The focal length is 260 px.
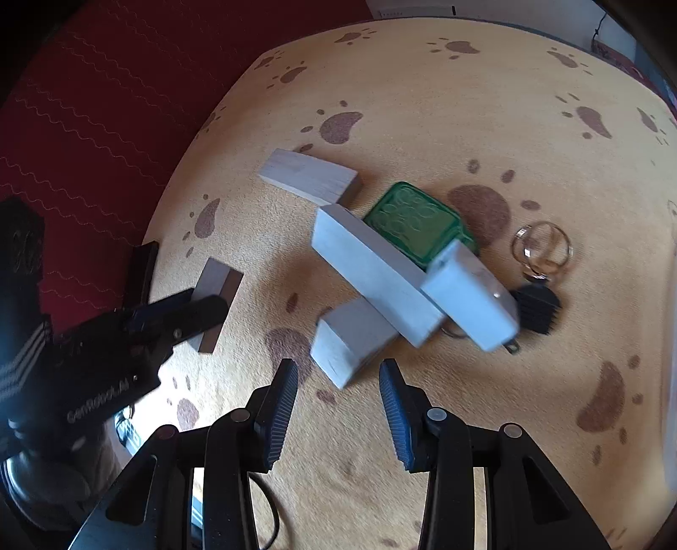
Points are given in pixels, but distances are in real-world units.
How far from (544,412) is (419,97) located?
0.252 meters

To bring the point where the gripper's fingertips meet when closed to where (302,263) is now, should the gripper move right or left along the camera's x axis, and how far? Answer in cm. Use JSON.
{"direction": "left", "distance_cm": 2.7}

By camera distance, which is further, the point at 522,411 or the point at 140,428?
the point at 140,428

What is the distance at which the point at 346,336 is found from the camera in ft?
0.420

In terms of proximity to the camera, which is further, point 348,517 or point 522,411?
point 348,517

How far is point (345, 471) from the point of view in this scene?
0.137 metres

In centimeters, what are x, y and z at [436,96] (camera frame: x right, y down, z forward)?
(8.3, -17.4, 16.4)

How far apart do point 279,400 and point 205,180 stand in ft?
0.914

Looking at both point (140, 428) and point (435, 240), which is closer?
point (435, 240)

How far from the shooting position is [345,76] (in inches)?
8.26

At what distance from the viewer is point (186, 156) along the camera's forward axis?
0.299 m

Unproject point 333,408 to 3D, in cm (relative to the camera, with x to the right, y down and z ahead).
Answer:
(-0.4, 6.7, 14.9)

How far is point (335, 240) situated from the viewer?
141 millimetres

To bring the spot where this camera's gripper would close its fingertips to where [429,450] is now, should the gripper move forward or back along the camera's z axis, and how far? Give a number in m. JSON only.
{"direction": "back", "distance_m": 0.063}

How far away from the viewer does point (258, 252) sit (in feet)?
0.636

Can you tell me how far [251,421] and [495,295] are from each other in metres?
0.103

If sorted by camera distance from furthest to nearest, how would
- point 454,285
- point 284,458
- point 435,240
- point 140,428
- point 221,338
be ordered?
point 140,428 → point 221,338 → point 284,458 → point 435,240 → point 454,285

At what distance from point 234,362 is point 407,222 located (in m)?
0.155

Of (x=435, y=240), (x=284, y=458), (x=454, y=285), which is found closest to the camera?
(x=454, y=285)

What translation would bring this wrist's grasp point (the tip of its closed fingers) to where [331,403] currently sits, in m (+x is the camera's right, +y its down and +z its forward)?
(-0.006, 0.027, 0.020)

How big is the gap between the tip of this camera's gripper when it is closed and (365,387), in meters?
0.025

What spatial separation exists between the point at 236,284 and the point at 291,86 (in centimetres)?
26.8

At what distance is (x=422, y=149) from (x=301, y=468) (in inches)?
9.37

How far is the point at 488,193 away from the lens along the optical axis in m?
0.137

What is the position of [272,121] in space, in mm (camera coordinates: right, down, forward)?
(-74, -194, 232)

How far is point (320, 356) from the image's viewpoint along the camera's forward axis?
0.143 m

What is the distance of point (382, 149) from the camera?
172 mm
